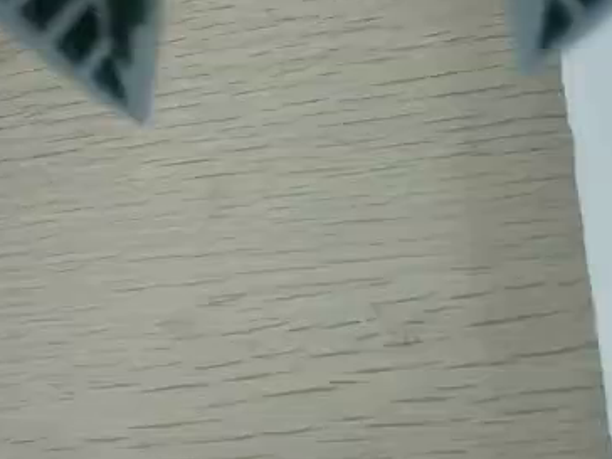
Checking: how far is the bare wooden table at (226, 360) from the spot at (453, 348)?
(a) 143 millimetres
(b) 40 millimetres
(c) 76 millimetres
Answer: c
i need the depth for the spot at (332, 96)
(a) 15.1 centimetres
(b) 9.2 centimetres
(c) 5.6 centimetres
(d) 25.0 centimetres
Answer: d
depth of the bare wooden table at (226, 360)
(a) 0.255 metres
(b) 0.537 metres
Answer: a
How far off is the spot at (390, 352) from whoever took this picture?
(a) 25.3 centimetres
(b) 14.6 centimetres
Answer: a
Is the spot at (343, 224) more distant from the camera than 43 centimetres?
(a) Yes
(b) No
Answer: b
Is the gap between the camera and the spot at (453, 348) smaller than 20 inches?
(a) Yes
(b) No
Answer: a
